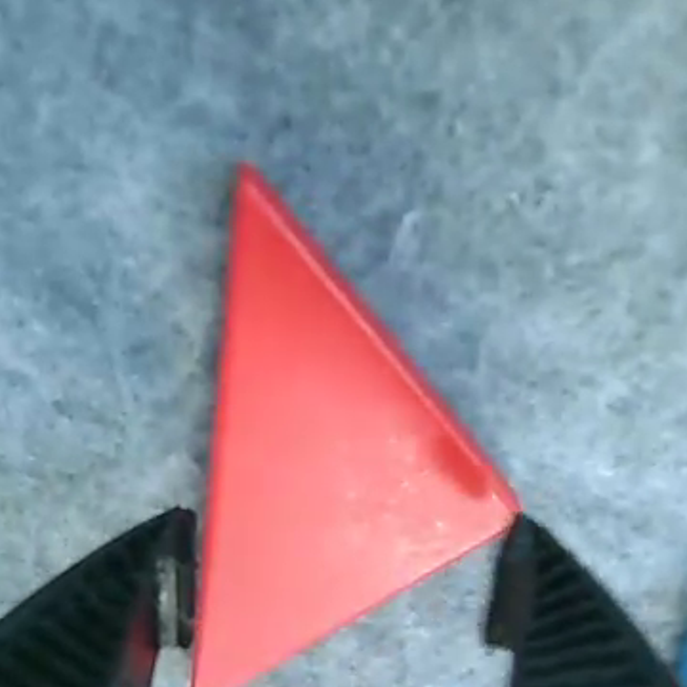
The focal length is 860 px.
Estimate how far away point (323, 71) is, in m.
0.115
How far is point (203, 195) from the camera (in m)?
0.123
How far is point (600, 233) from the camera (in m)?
0.124
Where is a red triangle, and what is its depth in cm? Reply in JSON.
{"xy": [350, 489], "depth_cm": 13.4}
